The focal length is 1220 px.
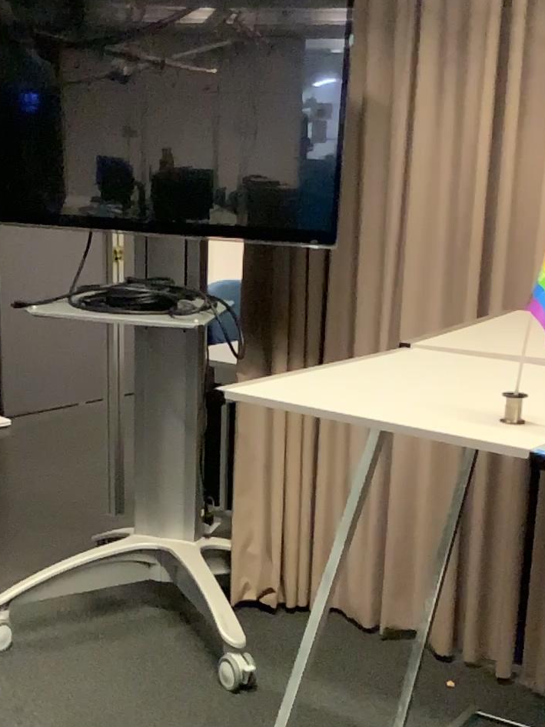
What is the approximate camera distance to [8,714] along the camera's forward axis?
316 centimetres

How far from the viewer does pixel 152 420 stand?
152 inches

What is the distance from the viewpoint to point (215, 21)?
343cm

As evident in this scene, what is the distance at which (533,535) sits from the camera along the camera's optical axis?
3335 mm

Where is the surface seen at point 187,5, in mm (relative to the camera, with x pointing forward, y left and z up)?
(3468, 237, 973)

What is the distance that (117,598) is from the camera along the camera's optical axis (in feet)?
13.0

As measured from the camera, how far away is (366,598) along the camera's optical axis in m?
3.79

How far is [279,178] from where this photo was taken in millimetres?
3434

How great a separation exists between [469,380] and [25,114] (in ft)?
6.46

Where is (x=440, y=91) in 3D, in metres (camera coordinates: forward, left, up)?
(3.44, -0.45, 0.73)

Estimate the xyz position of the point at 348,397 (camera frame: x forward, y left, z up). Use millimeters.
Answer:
(2023, -124, -56)

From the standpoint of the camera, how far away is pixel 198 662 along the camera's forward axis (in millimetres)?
3550

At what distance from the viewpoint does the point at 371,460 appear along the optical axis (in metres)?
3.69
